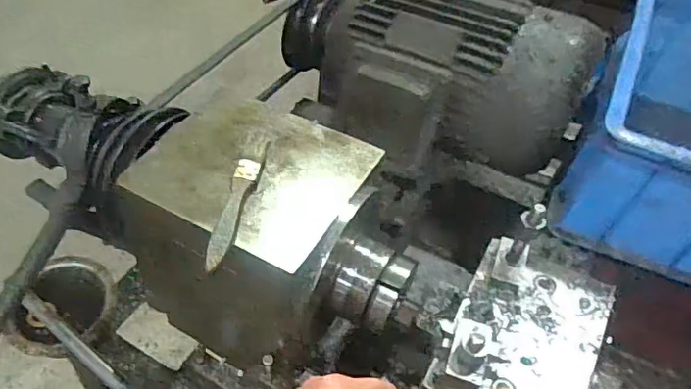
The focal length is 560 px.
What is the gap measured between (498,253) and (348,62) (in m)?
0.288

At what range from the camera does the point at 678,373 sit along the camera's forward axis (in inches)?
27.74

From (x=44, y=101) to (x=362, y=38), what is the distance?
0.375m

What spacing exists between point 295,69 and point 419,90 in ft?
0.831

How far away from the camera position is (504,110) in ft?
2.245

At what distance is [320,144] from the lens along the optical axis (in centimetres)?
49.6

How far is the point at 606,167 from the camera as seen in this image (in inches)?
21.66

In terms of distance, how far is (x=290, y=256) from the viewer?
0.412 meters

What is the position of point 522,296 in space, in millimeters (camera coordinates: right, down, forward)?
(155, 93, 525)

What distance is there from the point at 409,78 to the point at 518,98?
0.130 metres

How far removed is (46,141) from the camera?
0.550 m

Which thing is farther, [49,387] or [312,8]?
[49,387]

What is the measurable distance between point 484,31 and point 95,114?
0.433 metres

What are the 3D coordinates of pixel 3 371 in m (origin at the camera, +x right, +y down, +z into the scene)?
(-0.933, 0.481, 1.376)

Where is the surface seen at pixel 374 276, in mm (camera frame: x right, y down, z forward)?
(22, 68, 462)

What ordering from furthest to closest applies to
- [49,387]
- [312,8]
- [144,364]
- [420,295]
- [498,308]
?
[49,387]
[312,8]
[144,364]
[420,295]
[498,308]

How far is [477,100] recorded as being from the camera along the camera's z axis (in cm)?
68.0

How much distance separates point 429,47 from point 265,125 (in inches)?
10.23

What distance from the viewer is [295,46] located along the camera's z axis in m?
0.804

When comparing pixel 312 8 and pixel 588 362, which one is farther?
pixel 312 8

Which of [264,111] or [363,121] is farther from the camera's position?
[363,121]

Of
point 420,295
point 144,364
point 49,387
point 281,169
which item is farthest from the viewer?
point 49,387

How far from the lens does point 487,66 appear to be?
0.670m
